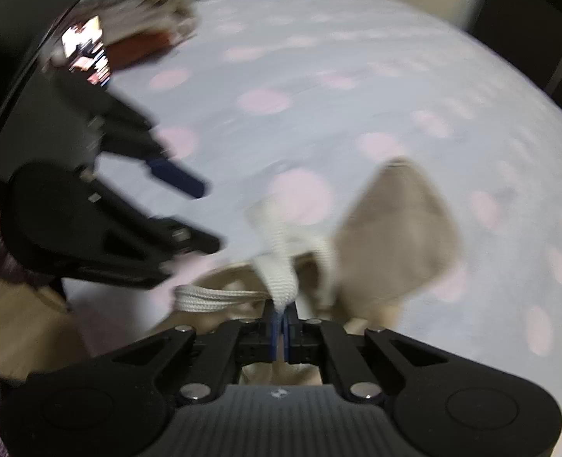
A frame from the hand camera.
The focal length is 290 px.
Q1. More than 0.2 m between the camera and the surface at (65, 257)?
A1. No

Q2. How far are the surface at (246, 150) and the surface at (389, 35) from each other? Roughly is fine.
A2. 0.71 m

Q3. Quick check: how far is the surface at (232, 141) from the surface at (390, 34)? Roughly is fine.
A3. 0.72 m

